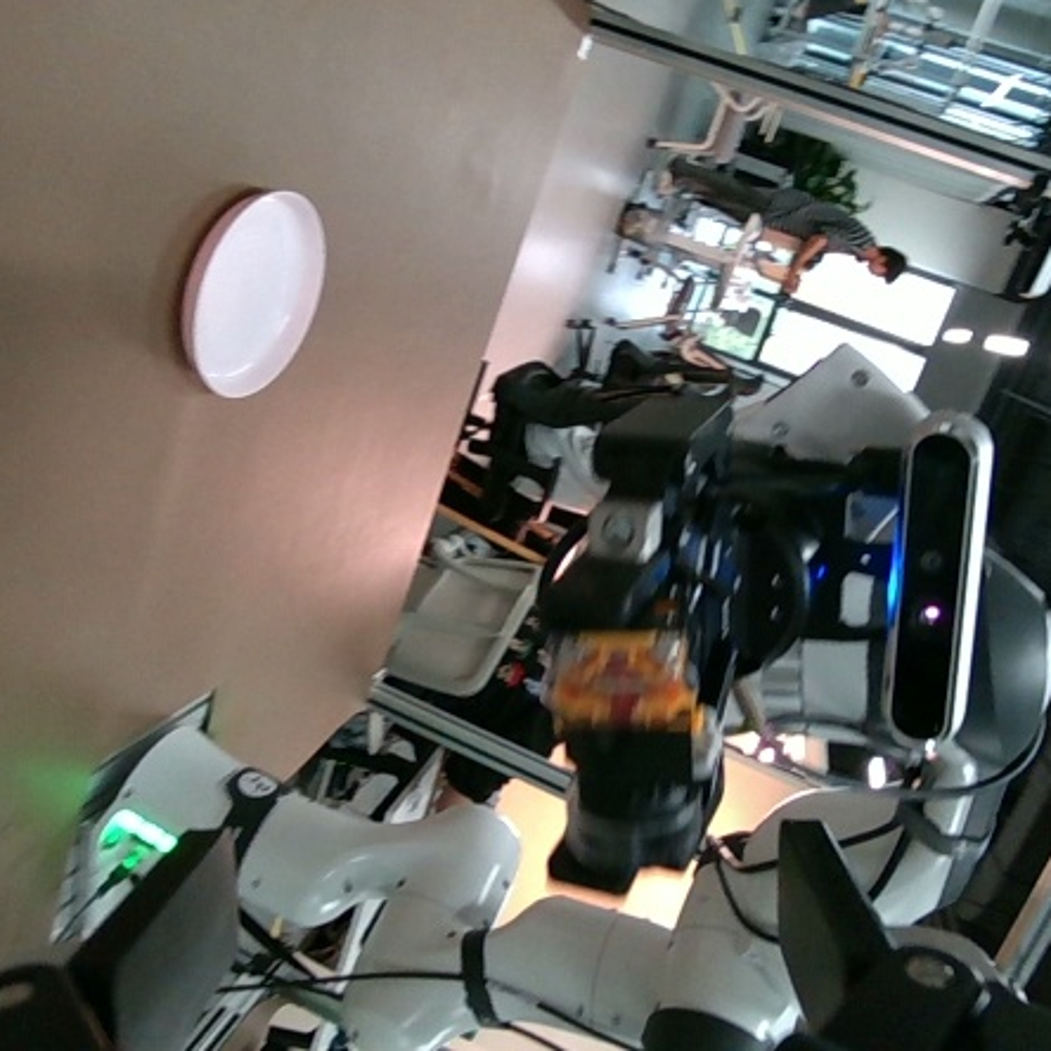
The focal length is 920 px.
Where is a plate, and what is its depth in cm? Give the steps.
Pixel: (256, 280)
Opposite edges: (226, 397), (277, 192)
Size in the image = √((277 - 226)² + (397 - 192)²) = 211 px
True size ≈ 18.5 cm
Depth = focal length × true size / size in the image = 920 × 18.5 / 211 = 80.7 cm
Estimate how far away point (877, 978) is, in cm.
10.5
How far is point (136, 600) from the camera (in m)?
0.833
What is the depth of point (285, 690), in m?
1.257
